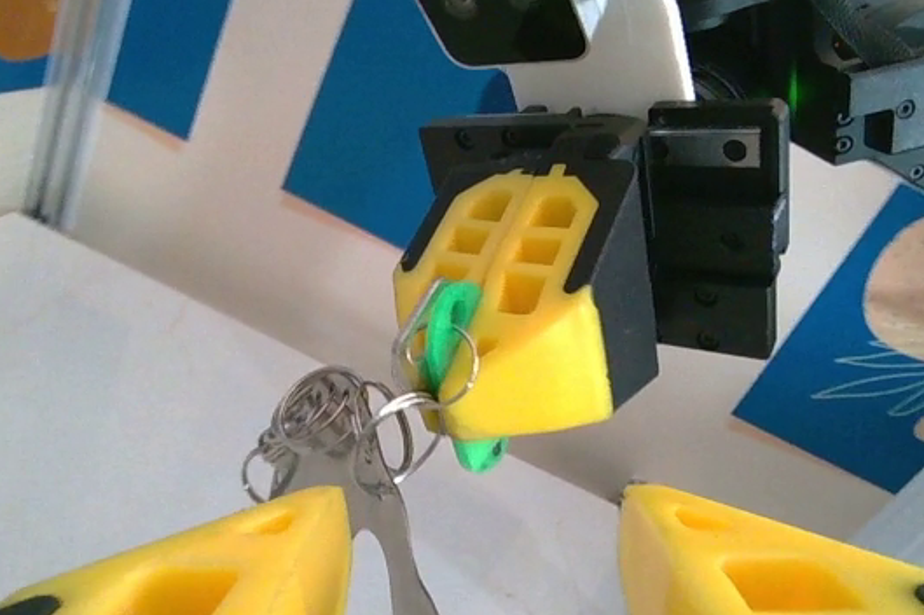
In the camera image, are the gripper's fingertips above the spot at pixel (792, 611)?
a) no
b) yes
b) yes

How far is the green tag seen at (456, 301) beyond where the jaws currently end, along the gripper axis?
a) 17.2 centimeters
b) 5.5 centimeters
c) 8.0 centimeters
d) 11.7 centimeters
b) 5.5 centimeters

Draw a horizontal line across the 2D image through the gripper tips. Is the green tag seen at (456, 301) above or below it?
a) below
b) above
b) above

